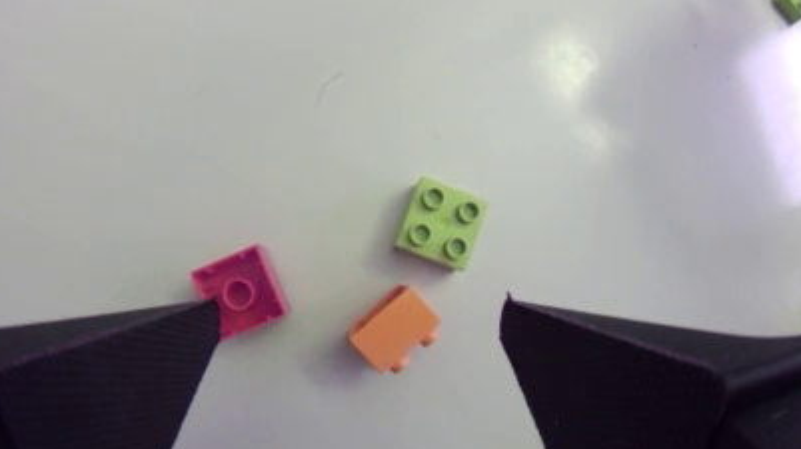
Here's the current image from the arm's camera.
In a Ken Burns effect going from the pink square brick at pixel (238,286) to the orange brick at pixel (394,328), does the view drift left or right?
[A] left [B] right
B
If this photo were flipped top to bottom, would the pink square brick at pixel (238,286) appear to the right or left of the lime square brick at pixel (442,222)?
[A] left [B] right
A
